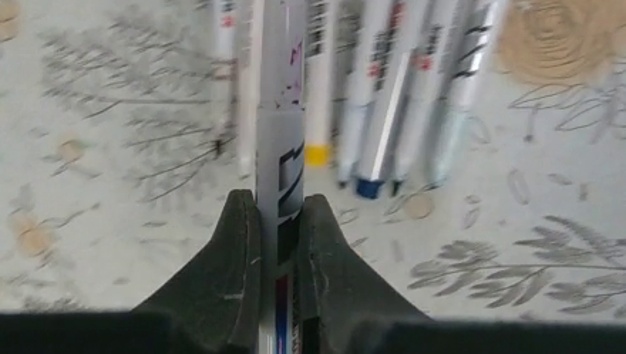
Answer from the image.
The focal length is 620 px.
Q1. Give me the range from the camera to the surface at (448, 198). A rough figure will do.
A1. ~220 mm

Q2. What's the distance to the surface at (63, 208) from the camera position? A rough figure will do.
A2. ~237 mm

Q3. Find the depth of the surface at (592, 88). A rough figure will do.
A3. ~206 mm

Q4. What's the z-distance of the surface at (98, 27) from the camera? A rough figure will do.
A4. ~218 mm

Q5. Is the surface at (150, 144) nearer the camera than the surface at (468, 7), or is it the reverse?
A5. the surface at (468, 7)

Q6. How far apart are the surface at (592, 88) and the surface at (448, 198) in real space, point to point? A rough figure will do.
A6. ~60 mm

Q7. How far are the surface at (98, 27) and the surface at (63, 208) from each other? A rough figure will do.
A7. ~72 mm

